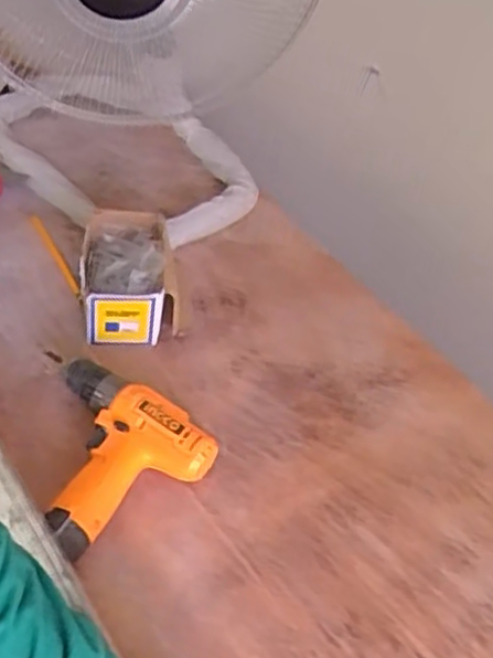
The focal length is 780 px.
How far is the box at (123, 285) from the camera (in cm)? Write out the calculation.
Opposite edges: (128, 210), (128, 345)
Physical size ≈ 16.0 cm
Size in pixels = 345 - 210 = 135 px
Distance from the camera = focal length * physical size / size in pixels = 780 * 16.0 / 135 = 92.4 cm
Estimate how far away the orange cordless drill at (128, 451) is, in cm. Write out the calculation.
Opposite edges: (73, 359), (73, 563)
Physical size ≈ 20.9 cm
Size in pixels = 563 - 359 = 204 px
Distance from the camera = focal length * physical size / size in pixels = 780 * 20.9 / 204 = 79.9 cm
